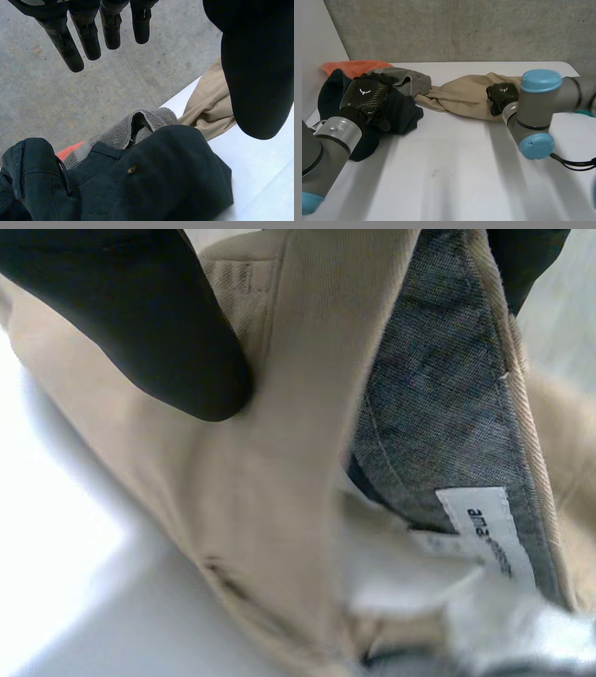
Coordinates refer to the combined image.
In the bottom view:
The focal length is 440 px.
[request] how much further is pixel column 556, row 317 than pixel column 118, row 605 from the cam
[reply] Pixel column 556, row 317 is more remote from the camera than pixel column 118, row 605 by 360 mm.
[request] At what distance from the camera does pixel column 582, row 329 appear?
[reply] The camera sees pixel column 582, row 329 at a depth of 482 mm.
[request] distance from camera to pixel column 70, row 643?
[reply] The camera is separated from pixel column 70, row 643 by 117 mm.
[request] I need to know which of pixel column 103, row 588 and pixel column 577, row 249 is farther from the camera.
[reply] Of the pair pixel column 103, row 588 and pixel column 577, row 249, the one farther out is pixel column 577, row 249.
[request] Tell me the distance between the camera and pixel column 112, row 561.
[reply] Pixel column 112, row 561 lies at roughly 136 mm from the camera.
[request] In three-dimensional space, how far apart are pixel column 70, row 643 and pixel column 577, row 249?
[reply] The distance separating pixel column 70, row 643 and pixel column 577, row 249 is roughly 568 mm.
